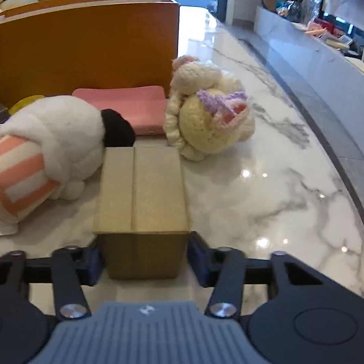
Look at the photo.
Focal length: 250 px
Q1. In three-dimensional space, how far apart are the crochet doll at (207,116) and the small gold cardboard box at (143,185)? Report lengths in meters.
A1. 0.086 meters.

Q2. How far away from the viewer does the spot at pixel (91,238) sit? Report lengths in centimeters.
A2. 15.8 centimeters.

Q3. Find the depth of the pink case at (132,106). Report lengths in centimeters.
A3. 23.4 centimeters.

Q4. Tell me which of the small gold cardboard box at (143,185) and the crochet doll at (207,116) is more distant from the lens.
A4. The crochet doll.

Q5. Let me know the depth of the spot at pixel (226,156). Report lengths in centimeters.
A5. 22.7 centimeters.

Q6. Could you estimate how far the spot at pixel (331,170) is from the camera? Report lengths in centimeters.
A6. 23.1 centimeters.

